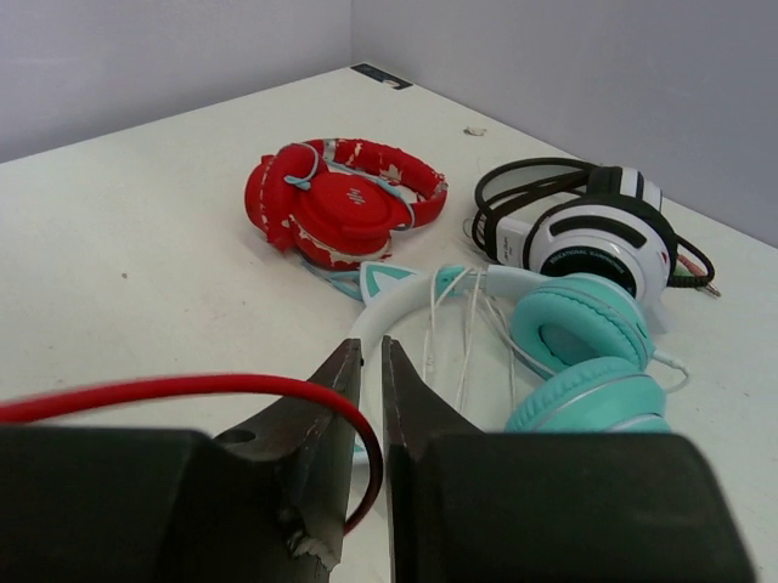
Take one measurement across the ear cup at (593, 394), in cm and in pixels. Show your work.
Physical size ≈ 7.0 cm
Endpoints: (531, 395), (663, 393)
Size in pixels = √((663 − 531)² + (395 − 393)²) = 132 px
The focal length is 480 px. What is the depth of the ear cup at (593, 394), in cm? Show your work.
Distance = focal length × physical size ÷ size in pixels = 480 × 7.0 ÷ 132 = 25.5 cm
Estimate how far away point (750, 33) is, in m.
0.415
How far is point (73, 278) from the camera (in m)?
0.384
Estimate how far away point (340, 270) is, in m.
0.398
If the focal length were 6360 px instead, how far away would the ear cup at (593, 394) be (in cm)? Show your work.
Distance = focal length × physical size ÷ size in pixels = 6360 × 7.0 ÷ 132 = 337.3 cm
